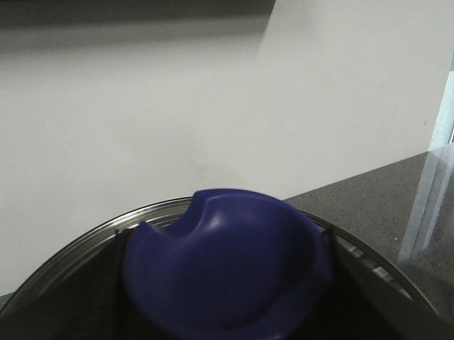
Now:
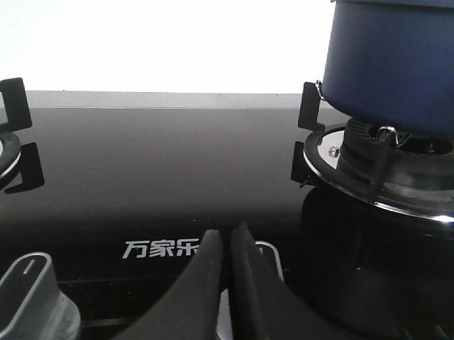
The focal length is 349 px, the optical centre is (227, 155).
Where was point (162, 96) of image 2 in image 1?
out of view
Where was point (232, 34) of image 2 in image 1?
out of view
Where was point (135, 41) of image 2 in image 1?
out of view
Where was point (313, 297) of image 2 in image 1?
out of view
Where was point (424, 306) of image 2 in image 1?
out of view
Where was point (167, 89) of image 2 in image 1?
out of view
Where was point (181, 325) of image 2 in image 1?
on the gripper
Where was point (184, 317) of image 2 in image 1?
on the gripper
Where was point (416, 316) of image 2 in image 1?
out of view
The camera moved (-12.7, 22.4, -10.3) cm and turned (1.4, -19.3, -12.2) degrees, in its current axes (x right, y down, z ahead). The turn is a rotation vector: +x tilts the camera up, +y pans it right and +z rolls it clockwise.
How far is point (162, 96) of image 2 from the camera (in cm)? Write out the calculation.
In image 1: out of view, so can't triangulate
Depth by eye: about 51.7 cm
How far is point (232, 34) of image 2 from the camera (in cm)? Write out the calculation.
In image 1: out of view, so can't triangulate
Depth by eye: about 51.6 cm
